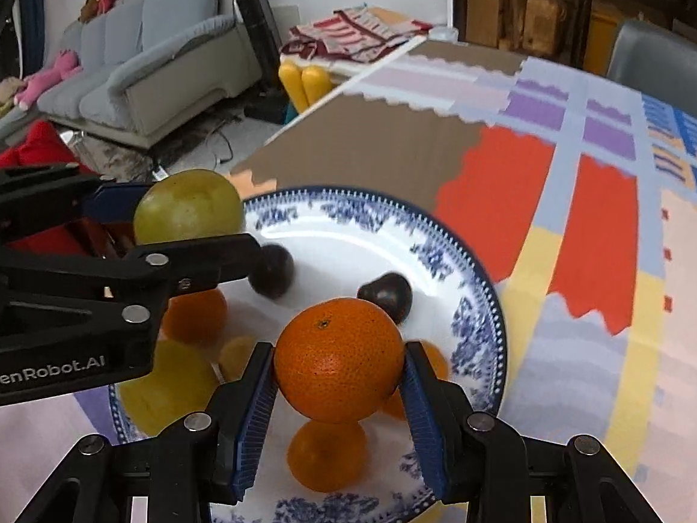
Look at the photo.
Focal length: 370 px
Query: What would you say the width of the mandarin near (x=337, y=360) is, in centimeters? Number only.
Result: 3.8
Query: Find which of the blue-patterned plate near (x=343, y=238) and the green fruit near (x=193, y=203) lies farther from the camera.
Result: blue-patterned plate
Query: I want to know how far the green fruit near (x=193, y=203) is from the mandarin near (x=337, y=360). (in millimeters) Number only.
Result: 82
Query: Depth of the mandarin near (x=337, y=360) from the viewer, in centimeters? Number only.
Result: 9.6
